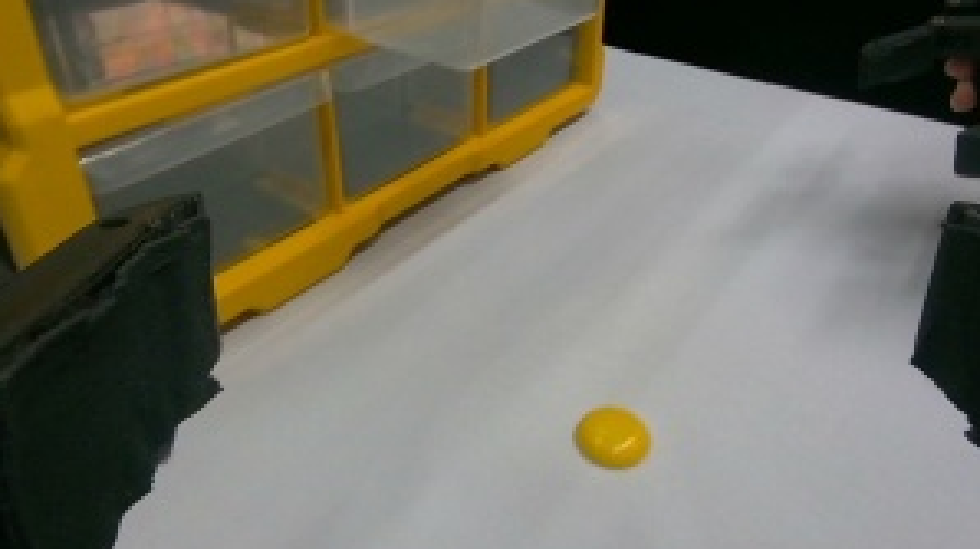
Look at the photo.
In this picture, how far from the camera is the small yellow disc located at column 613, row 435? 27.7 centimeters
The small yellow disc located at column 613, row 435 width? 2.6 centimeters
